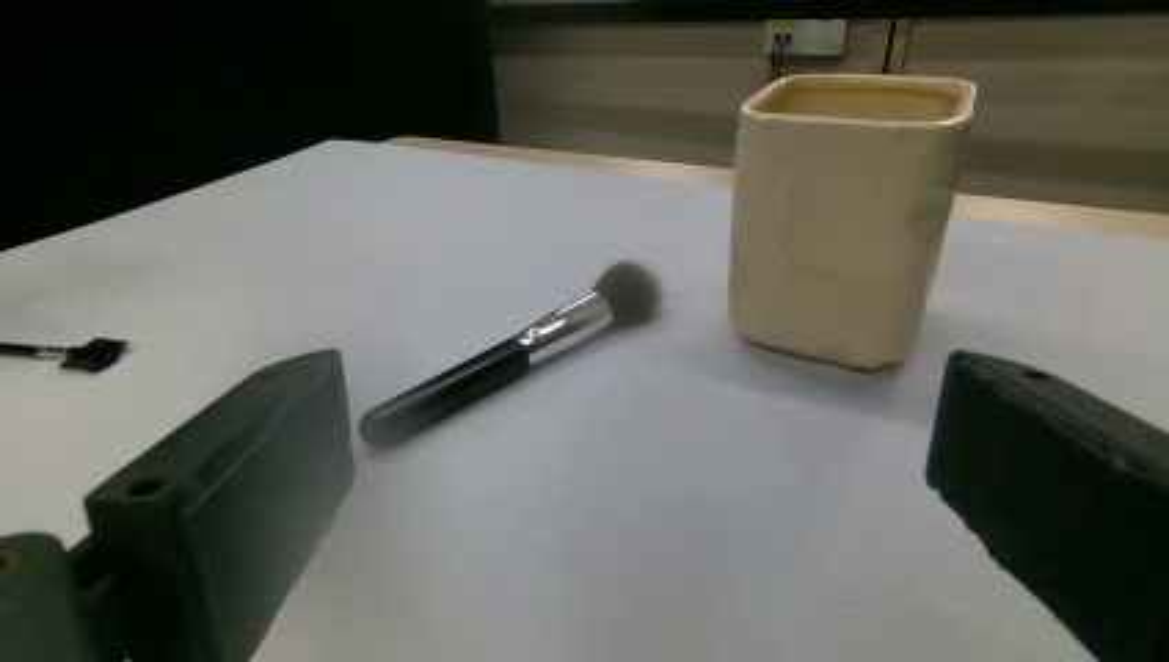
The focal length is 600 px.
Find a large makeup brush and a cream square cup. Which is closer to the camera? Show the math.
Large makeup brush: at (511, 357), depth: about 27.3 cm
Cream square cup: at (850, 213), depth: about 22.4 cm
Comparison: 22.4 < 27.3
Answer: cream square cup
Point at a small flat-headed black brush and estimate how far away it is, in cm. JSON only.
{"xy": [67, 354], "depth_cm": 32.6}
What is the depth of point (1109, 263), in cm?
32.5
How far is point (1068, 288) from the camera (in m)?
0.31
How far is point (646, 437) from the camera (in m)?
0.24
